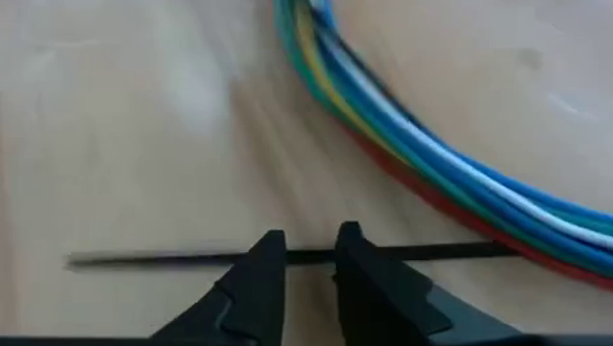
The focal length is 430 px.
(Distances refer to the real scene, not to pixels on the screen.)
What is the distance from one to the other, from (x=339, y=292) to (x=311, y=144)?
0.042m

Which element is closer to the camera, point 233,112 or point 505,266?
point 505,266

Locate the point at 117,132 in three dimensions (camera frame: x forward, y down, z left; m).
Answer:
(0.135, -0.013, 0.062)

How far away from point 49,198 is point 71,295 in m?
0.034

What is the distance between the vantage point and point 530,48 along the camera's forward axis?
11.7 centimetres

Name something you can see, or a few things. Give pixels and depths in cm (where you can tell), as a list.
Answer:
- ziptie [157,258]: 11.6 cm
- loose cables [414,141]

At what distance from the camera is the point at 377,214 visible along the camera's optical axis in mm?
109

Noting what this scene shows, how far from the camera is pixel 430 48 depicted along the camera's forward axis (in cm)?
12.4

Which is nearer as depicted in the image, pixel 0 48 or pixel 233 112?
pixel 233 112

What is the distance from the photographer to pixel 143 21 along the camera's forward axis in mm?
152

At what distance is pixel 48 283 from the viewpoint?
0.120 m

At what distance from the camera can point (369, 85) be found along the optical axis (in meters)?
0.115

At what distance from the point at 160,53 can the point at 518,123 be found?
0.370 ft

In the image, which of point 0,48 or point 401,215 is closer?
point 401,215

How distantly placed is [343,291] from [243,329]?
4.0cm

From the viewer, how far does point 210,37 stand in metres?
0.142

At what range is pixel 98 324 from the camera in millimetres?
112

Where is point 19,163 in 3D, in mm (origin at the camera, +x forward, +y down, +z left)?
(139, -3, 99)
